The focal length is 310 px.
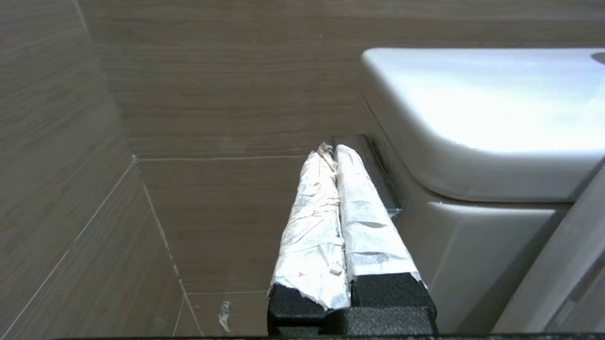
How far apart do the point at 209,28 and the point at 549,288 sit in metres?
0.367

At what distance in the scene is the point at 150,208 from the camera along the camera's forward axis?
18.50 inches

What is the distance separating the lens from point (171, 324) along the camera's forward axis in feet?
1.756

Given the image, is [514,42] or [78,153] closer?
[78,153]

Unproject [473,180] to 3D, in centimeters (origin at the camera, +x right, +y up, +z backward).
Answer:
(7.7, -0.2, -13.9)

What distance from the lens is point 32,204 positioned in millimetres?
258

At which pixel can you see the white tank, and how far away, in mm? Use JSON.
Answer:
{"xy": [473, 123], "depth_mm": 149}

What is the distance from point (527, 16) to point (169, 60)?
0.426 meters

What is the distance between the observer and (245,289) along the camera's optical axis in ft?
2.002

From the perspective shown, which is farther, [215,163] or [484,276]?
[215,163]

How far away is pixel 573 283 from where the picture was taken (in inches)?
4.92

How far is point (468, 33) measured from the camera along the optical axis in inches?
14.36

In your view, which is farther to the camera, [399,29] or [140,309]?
[140,309]

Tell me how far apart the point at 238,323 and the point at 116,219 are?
41.5cm

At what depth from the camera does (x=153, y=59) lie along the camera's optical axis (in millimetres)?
352

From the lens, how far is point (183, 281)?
23.10 inches

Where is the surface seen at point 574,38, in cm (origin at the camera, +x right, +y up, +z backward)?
(33.6, 17.2, -37.8)

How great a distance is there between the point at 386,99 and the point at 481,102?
55mm
